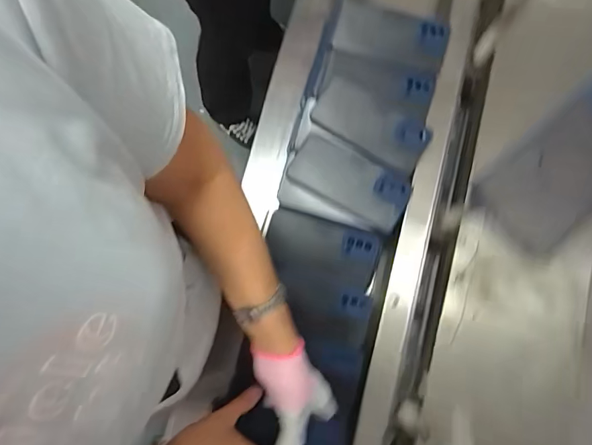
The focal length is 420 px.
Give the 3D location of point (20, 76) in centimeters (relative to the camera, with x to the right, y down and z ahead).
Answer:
(-10.8, -5.7, 16.6)

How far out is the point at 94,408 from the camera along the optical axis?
9.02 inches

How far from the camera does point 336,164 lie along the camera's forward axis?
22.78 inches

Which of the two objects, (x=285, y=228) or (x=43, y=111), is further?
(x=285, y=228)

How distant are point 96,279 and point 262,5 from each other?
1.151 meters

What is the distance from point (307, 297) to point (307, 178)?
6.36 inches

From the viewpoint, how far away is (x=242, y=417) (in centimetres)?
47.1

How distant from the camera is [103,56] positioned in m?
0.220

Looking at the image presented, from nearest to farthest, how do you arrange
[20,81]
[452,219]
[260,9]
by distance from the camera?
[20,81], [452,219], [260,9]

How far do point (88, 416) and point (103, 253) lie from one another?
9.2 centimetres

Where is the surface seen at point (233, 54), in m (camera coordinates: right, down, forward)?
(-0.186, -0.505, 1.266)

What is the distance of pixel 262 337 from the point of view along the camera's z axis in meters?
0.436

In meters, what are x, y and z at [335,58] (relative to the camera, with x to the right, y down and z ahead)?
(0.056, -0.233, 0.599)

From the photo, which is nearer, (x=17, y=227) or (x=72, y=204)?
(x=17, y=227)

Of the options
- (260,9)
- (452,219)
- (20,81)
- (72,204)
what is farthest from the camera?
(260,9)

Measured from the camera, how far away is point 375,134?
574 mm

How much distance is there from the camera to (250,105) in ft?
4.399

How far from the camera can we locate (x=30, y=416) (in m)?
0.198

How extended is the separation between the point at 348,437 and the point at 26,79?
0.529 m

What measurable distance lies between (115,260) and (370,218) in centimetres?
39.5

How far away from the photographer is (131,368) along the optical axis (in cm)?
24.6

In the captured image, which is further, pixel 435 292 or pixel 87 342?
pixel 435 292

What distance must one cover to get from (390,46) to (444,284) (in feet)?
1.137
